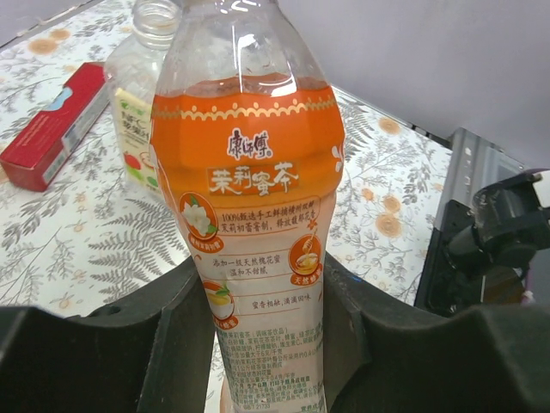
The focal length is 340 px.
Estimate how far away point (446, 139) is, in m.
0.658
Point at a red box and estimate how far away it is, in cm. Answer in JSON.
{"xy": [40, 150], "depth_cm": 38.0}
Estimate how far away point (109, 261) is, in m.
0.378
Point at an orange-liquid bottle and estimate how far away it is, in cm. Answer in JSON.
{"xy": [247, 141], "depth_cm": 7.4}
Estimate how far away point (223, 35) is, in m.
0.077
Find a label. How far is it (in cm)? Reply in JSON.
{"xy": [132, 112], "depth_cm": 30.6}
